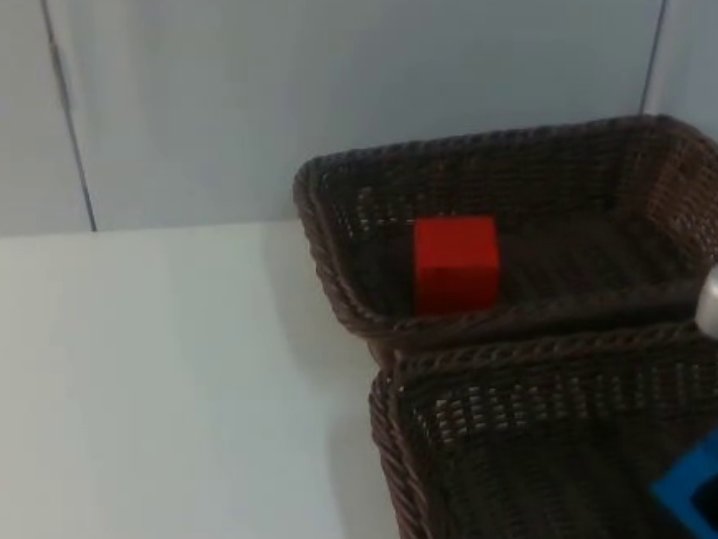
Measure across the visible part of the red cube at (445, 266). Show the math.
Real size ≈ 4.9 cm
Opposite edges: (416, 266), (498, 266)
Size in pixels = 498 - 416 = 82 px
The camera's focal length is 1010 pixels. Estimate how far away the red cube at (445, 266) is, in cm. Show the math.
Distance from the camera = focal length * real size / size in pixels = 1010 * 4.9 / 82 = 60.4 cm
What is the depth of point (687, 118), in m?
0.740
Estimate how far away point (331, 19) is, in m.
0.655
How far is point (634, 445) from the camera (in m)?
0.571
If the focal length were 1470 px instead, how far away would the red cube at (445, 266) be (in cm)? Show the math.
Distance from the camera = focal length * real size / size in pixels = 1470 * 4.9 / 82 = 87.8 cm
